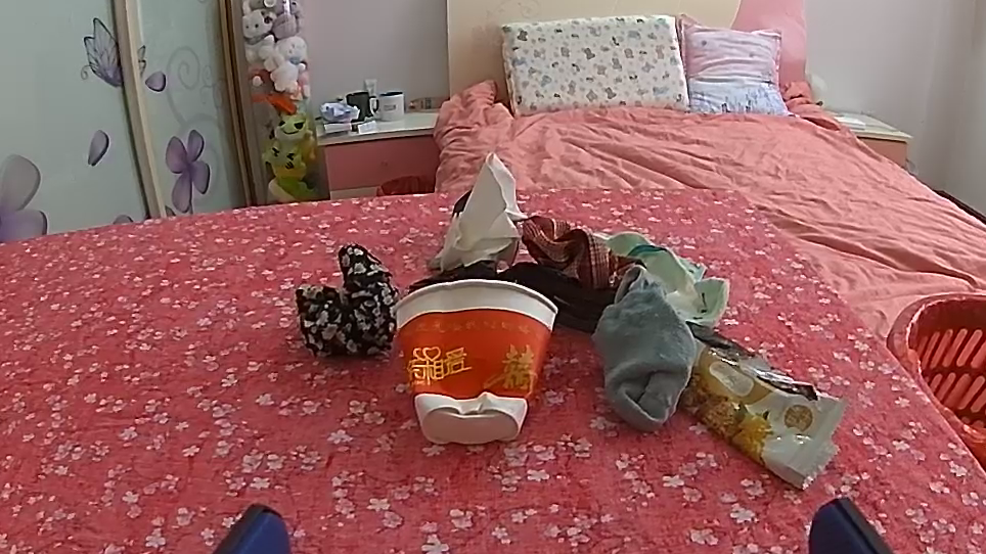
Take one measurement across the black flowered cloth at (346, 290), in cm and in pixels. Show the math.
Physical size ~ 7.3 cm
Edges: (346, 245), (346, 357)
Apparent size = 357 - 245 = 112 px
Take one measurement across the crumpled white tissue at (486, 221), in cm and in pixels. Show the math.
Physical size ~ 4.4 cm
Edges: (460, 209), (519, 237)
Apparent size = sqrt((519 - 460)**2 + (237 - 209)**2) = 65 px
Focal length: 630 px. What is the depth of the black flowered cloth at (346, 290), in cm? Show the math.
Distance = focal length * physical size / apparent size = 630 * 7.3 / 112 = 41.1 cm
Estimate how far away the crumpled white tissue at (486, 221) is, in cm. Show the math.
Distance = focal length * physical size / apparent size = 630 * 4.4 / 65 = 42.6 cm
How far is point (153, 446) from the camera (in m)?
0.315
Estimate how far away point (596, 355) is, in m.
0.407
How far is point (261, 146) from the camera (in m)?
2.133
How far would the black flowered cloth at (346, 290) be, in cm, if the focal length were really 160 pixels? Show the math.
Distance = focal length * physical size / apparent size = 160 * 7.3 / 112 = 10.4 cm
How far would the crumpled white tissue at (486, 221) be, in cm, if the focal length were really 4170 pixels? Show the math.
Distance = focal length * physical size / apparent size = 4170 * 4.4 / 65 = 282.3 cm
